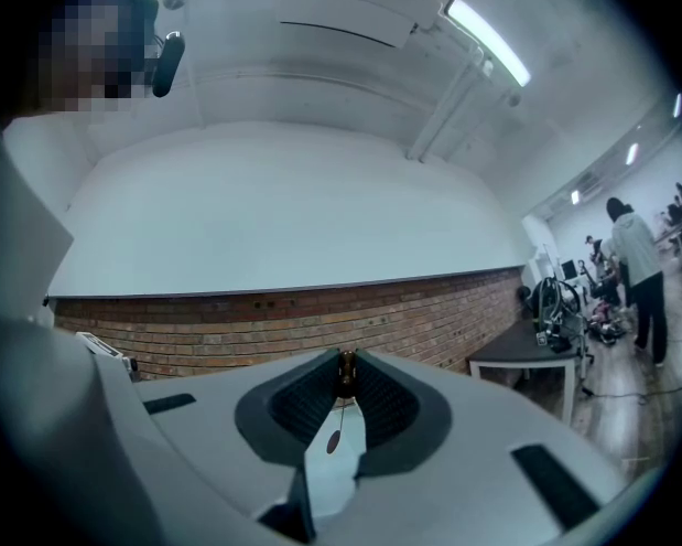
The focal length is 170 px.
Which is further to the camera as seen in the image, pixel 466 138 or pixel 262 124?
pixel 466 138

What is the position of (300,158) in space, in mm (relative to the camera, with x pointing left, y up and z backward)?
(321, 889, -1122)

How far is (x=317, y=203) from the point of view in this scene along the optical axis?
100.7cm

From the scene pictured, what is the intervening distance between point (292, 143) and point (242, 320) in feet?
4.57

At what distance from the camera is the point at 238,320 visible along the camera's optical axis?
0.80 metres

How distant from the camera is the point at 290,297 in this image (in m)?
0.92

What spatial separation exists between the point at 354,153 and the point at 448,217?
1.04 m

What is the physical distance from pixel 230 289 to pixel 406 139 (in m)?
2.35

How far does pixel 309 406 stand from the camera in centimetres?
7.1

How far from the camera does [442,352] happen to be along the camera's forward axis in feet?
3.32

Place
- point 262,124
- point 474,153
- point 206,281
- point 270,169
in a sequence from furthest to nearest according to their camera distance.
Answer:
point 474,153 > point 262,124 > point 270,169 > point 206,281

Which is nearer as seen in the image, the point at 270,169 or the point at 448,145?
the point at 270,169

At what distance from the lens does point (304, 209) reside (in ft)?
3.18

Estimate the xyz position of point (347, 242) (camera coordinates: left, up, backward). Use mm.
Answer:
(-38, 182, -963)

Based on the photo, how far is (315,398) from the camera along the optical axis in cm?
7.6

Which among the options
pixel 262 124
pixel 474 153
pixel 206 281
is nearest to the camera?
pixel 206 281

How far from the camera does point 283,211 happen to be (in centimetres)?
93.2

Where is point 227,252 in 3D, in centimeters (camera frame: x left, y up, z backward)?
(59.3, 10.8, -77.1)

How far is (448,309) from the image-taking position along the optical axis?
3.770ft

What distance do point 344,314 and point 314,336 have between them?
0.21 meters

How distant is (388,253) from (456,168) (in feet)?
6.94

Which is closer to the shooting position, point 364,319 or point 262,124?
point 364,319

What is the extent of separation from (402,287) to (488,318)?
1038 mm
